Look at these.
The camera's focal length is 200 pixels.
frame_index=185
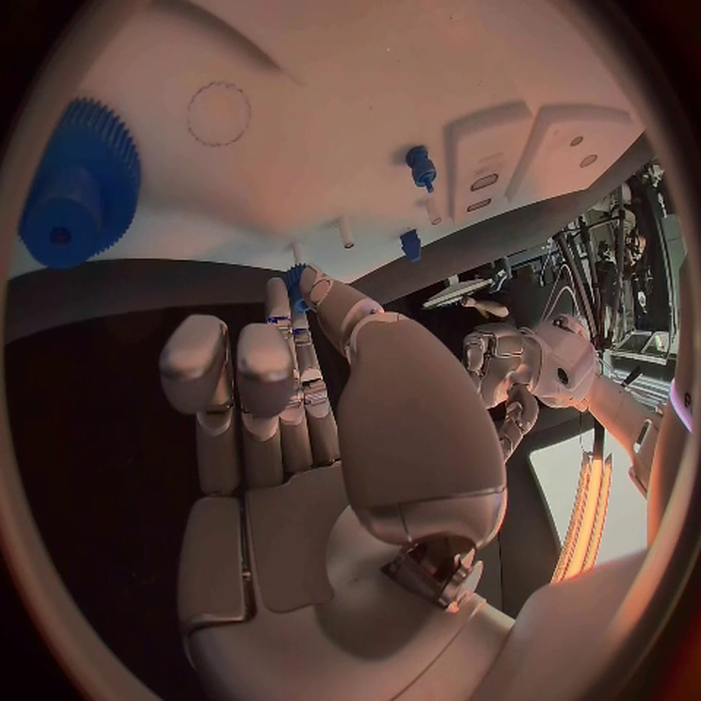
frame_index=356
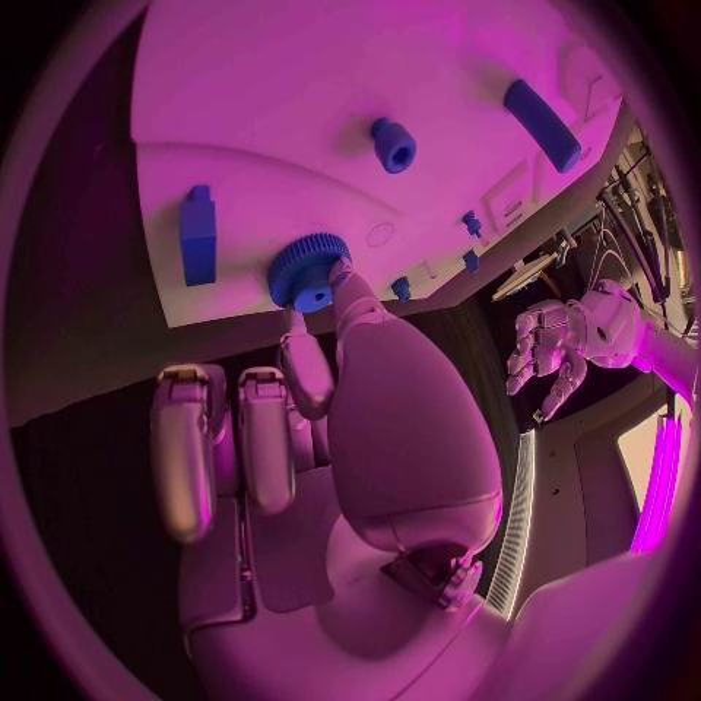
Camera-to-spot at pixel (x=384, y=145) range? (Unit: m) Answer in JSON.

{"answer_m": 0.051}

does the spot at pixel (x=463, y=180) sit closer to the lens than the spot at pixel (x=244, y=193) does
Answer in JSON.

{"answer": false}

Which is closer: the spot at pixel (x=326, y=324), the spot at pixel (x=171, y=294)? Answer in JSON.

{"answer": "spot at pixel (x=171, y=294)"}

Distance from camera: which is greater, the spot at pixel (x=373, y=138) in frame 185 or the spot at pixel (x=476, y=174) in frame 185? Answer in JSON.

{"answer": "spot at pixel (x=476, y=174) in frame 185"}

